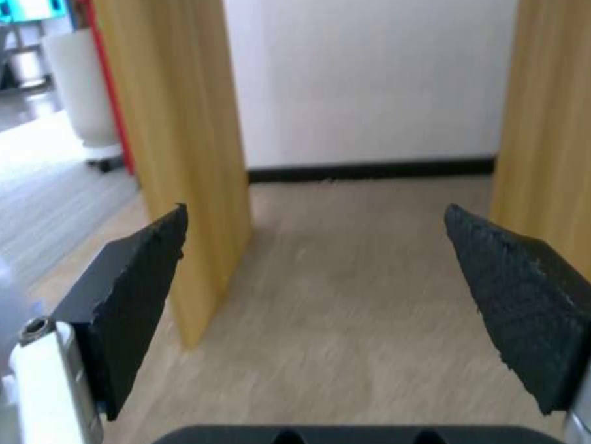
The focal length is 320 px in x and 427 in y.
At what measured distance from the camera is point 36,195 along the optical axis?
140.3 cm

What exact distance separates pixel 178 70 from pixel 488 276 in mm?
594

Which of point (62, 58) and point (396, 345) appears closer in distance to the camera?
point (396, 345)

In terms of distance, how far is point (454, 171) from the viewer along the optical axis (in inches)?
41.23

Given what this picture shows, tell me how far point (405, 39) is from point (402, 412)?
0.79 meters

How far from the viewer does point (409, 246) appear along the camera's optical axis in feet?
2.68

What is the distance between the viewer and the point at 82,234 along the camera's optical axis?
1.09 metres

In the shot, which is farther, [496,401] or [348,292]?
[348,292]

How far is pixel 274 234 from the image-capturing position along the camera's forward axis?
0.94 meters

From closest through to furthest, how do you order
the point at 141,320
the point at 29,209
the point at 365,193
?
the point at 141,320
the point at 365,193
the point at 29,209

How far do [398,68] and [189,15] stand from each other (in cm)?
63.7

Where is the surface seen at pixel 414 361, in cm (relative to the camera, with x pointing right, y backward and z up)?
(20.9, -56.3, -18.5)

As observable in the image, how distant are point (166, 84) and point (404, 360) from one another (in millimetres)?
550

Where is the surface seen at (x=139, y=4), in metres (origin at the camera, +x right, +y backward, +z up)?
(-0.236, -0.474, 0.247)

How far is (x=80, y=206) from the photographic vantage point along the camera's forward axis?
126.8 cm

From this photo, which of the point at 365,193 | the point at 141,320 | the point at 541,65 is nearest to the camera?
the point at 141,320

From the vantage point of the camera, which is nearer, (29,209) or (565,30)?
(565,30)

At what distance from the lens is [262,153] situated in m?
1.17

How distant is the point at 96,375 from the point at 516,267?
11.0 cm

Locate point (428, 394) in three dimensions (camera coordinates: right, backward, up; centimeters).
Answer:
(21.4, -51.4, -20.8)

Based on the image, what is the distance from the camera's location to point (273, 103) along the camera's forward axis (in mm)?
1092

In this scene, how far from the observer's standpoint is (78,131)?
153.7cm

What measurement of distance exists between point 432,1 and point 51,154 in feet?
6.98
